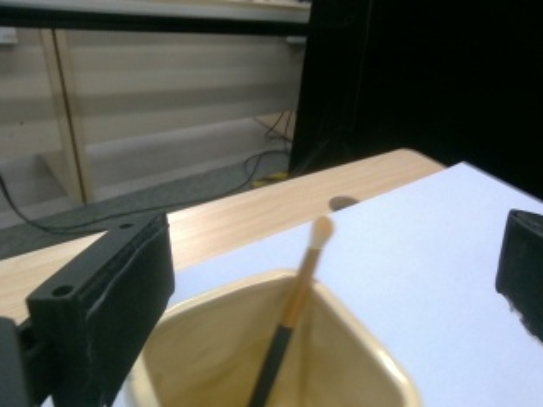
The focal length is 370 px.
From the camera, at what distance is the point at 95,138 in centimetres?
135.0

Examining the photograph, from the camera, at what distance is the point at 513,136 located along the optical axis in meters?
1.043

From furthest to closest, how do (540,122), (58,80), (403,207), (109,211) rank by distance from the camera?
(109,211), (58,80), (540,122), (403,207)

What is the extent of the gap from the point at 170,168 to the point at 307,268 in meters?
1.677

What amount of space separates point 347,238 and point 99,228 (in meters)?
1.245

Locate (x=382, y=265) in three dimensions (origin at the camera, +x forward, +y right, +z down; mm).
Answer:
(342, 106, 59)

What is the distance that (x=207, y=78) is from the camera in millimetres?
1506

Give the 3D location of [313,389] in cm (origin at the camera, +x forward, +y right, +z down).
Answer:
(17.6, 2.0, 9.0)

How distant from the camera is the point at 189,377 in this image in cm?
15.8

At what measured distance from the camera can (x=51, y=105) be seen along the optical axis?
119.8 cm

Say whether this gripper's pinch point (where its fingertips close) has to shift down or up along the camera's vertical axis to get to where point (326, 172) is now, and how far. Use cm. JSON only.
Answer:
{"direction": "up", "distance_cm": 5.3}

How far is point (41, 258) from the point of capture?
32.7 centimetres

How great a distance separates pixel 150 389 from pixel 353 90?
142.2cm

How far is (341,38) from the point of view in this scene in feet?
4.138

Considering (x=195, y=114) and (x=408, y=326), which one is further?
(x=195, y=114)

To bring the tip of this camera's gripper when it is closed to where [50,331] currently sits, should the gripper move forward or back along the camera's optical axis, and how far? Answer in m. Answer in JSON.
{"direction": "back", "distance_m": 0.052}

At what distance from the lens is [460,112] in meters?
1.144

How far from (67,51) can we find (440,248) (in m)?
1.225

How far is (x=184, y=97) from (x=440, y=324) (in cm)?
138.8

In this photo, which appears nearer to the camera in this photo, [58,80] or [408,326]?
[408,326]

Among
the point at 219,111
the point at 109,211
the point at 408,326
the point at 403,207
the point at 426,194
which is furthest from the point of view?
the point at 219,111

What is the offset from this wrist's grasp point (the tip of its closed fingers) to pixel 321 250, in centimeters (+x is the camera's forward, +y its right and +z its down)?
(23.6, 3.0, 3.7)

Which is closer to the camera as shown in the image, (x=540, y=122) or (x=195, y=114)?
(x=540, y=122)

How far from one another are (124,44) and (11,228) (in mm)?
744

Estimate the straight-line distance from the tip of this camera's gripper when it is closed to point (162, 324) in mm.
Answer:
68

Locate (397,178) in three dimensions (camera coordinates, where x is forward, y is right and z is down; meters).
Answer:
(0.533, 0.188, -0.036)

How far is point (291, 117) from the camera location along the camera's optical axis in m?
1.991
